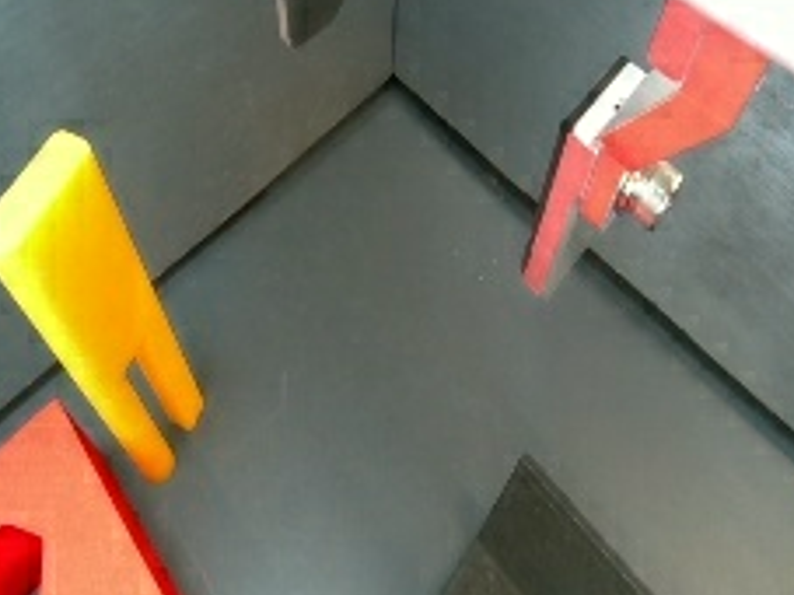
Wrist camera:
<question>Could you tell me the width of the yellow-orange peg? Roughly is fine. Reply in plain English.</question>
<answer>4 cm or so.</answer>
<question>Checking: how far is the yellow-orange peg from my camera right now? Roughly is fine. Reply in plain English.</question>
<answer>Estimated at 18 cm.</answer>
